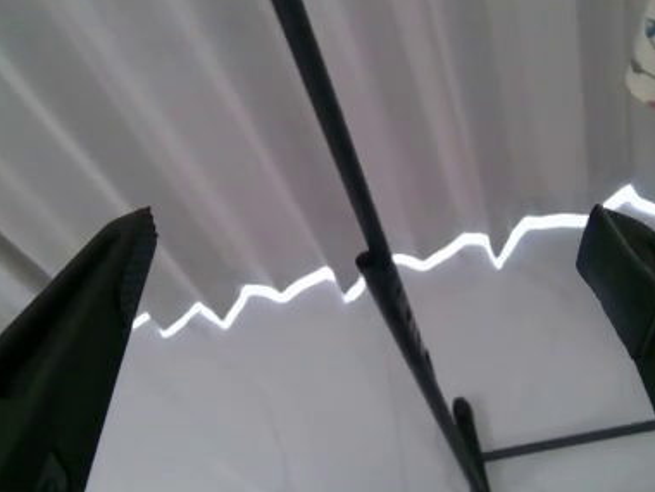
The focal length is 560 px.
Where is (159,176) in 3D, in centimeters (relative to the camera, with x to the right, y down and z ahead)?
(-36.8, -15.2, 122.9)

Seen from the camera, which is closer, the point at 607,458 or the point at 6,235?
the point at 607,458

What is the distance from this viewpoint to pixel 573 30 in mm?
1056

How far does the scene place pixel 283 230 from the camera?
4.563 feet

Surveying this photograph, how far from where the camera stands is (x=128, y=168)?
47.12 inches

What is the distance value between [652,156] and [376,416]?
87.5cm

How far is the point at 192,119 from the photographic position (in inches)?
44.35

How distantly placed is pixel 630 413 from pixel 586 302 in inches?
10.05

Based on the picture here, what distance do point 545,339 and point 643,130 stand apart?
1.705 ft

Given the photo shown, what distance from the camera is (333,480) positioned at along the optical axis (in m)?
1.205

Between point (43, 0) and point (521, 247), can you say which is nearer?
point (43, 0)

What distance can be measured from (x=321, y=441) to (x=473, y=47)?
2.897ft

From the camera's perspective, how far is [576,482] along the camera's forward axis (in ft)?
3.502

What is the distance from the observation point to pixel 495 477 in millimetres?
1116

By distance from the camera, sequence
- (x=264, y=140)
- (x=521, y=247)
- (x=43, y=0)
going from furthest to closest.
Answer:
(x=521, y=247)
(x=264, y=140)
(x=43, y=0)

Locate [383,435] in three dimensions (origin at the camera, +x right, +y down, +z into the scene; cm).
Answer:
(12.1, 41.2, 123.3)

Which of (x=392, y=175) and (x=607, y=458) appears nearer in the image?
(x=607, y=458)

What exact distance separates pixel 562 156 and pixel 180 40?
0.876m

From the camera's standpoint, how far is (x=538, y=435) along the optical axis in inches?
44.92

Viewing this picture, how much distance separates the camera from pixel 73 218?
1.283m

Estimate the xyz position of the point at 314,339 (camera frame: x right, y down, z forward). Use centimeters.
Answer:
(-3.4, 23.4, 142.9)

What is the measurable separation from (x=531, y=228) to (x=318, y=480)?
2.606ft

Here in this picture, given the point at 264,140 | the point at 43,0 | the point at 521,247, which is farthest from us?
the point at 521,247
